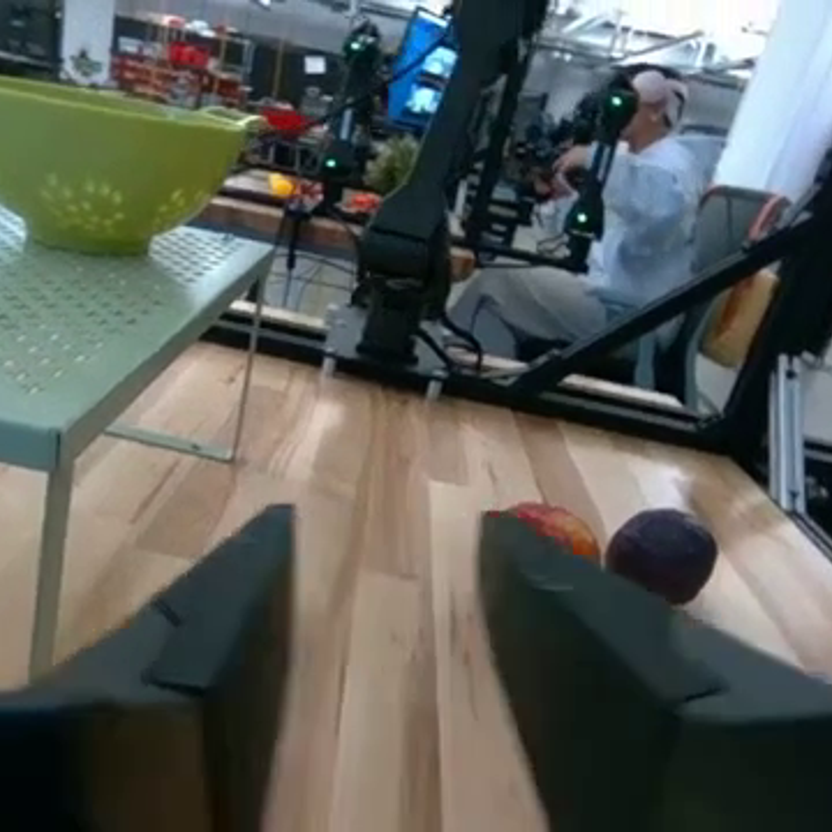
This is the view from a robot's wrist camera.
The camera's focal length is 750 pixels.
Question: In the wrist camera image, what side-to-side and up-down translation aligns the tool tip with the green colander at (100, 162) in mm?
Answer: left 107 mm, up 51 mm

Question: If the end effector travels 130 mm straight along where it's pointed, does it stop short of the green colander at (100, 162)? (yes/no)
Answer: yes

